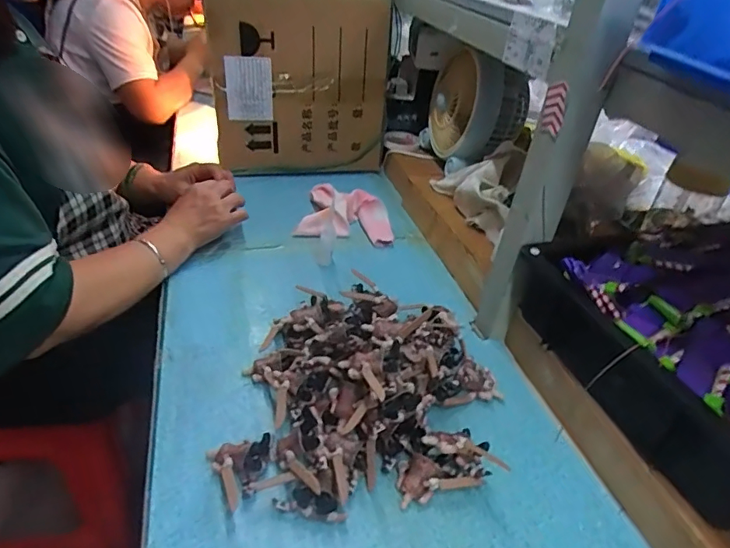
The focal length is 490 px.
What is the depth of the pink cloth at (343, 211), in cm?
84.6
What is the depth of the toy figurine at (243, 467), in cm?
44.9
